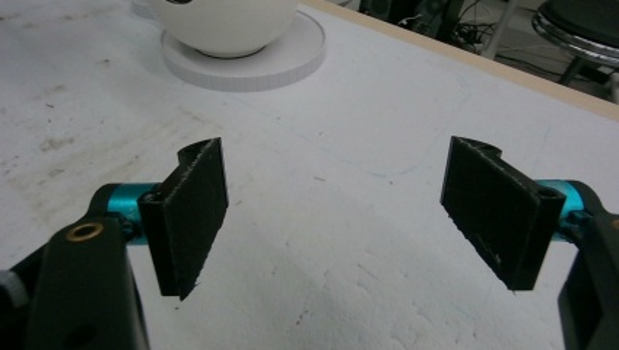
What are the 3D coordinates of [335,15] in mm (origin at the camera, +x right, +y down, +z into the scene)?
(34, -208, 413)

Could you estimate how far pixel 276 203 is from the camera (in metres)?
0.204

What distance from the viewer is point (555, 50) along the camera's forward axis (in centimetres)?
176.2

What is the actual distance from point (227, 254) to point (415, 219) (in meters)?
0.117

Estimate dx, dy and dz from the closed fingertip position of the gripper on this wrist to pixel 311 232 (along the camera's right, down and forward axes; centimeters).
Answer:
(-0.7, 2.8, 7.9)

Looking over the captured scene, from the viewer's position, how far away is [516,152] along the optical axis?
24.7 centimetres

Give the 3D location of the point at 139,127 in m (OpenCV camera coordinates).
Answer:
(-0.132, -0.037, 0.245)

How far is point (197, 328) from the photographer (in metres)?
0.153

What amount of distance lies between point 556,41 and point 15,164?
988mm

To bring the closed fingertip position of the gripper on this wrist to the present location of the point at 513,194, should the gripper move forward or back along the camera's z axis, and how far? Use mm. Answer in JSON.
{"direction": "back", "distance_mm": 33}

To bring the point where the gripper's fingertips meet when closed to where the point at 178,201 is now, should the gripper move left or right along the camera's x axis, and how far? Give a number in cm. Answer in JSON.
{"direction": "left", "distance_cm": 4.1}

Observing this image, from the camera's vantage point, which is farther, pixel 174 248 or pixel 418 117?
pixel 418 117

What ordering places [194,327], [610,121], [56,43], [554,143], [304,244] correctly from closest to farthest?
1. [194,327]
2. [304,244]
3. [554,143]
4. [610,121]
5. [56,43]

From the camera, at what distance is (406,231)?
19.5 centimetres

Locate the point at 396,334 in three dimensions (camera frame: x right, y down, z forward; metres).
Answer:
(0.043, 0.079, 0.155)

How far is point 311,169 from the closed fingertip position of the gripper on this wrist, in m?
0.113

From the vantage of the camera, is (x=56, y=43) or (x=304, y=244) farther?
(x=56, y=43)

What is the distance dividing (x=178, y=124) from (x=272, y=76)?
90mm

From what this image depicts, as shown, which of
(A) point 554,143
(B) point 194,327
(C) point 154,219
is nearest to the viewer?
(C) point 154,219

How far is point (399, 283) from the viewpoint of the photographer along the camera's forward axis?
0.173 meters

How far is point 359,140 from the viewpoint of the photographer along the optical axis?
0.247 meters

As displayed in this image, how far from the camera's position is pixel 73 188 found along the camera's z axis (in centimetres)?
20.4

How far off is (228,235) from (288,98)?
14.1 centimetres

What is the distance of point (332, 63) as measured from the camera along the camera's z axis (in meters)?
0.323

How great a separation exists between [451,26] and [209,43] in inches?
68.10

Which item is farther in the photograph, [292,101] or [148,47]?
[148,47]

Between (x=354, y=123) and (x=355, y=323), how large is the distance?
15.6 centimetres
